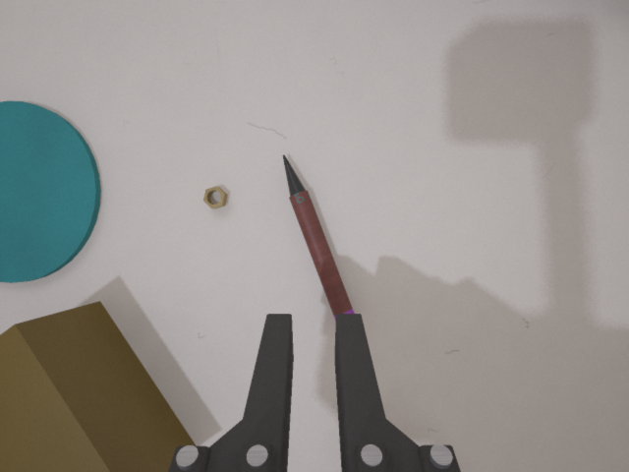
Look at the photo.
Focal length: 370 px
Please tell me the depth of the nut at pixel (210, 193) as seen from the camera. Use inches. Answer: 7.2
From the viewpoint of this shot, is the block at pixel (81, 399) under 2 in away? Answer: No
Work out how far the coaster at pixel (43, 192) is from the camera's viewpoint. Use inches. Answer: 7.4
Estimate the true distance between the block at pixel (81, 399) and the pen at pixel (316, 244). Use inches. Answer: 4.5
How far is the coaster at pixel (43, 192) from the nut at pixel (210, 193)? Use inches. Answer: 3.4
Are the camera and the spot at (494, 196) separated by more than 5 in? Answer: Yes
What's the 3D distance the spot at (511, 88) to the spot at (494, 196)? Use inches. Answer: 2.0
